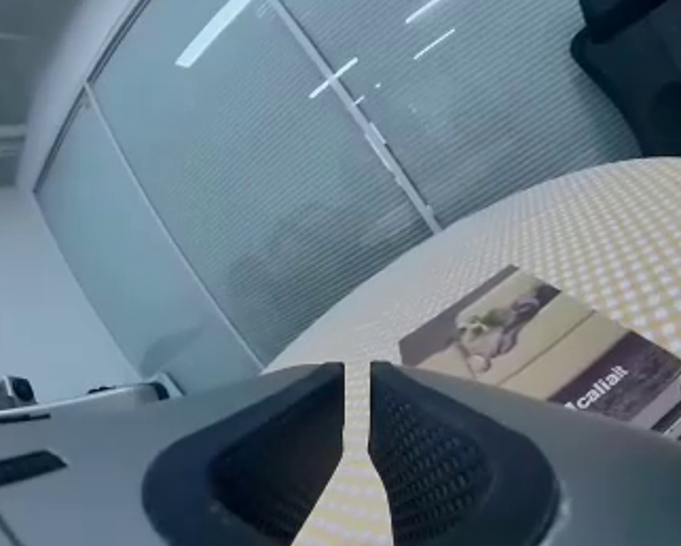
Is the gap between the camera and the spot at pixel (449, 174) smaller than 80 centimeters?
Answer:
no
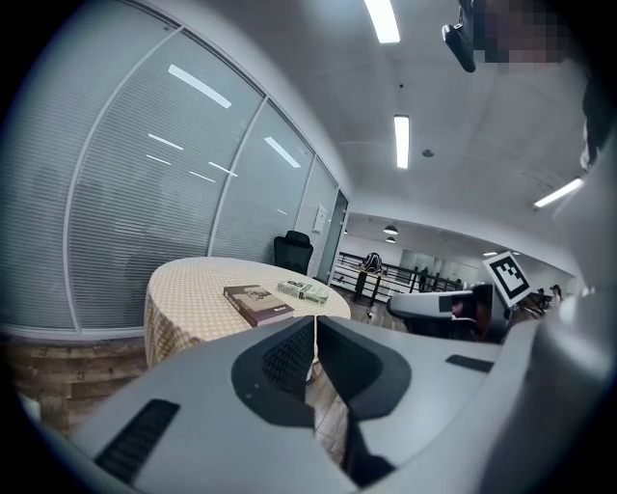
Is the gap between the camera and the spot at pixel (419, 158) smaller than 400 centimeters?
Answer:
yes
